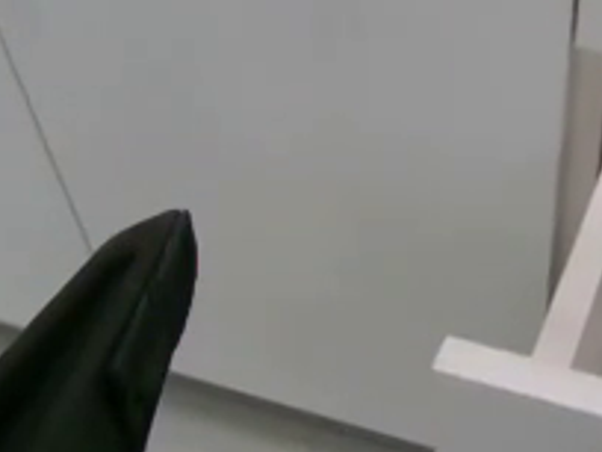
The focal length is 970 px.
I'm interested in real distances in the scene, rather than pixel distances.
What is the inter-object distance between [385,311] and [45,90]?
0.278 meters

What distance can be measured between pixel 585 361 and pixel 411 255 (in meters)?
0.225

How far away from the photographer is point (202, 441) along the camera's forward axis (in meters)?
0.969

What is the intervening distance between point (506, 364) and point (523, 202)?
0.237 meters

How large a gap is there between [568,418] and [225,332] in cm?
49.5

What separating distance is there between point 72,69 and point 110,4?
0.072 meters

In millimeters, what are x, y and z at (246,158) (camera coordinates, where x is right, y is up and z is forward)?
(-33, 44, 671)

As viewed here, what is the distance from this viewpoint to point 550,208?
0.577 metres

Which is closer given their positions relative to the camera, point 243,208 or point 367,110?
point 367,110

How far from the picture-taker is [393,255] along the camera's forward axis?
2.194 ft

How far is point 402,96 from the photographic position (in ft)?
1.888

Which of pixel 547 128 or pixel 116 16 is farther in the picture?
pixel 116 16

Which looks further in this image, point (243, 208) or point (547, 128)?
point (243, 208)

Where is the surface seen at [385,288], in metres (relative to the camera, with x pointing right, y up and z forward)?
(0.061, -0.045, 0.694)

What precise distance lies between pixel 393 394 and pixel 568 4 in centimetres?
38.8

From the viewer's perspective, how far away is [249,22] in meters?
0.593

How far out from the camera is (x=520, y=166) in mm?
568

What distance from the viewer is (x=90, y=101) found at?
0.706 meters

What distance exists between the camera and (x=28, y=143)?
2.521 ft

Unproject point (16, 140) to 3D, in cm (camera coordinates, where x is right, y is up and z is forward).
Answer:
(-20.3, 6.0, 77.1)

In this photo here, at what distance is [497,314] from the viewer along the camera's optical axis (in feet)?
2.165
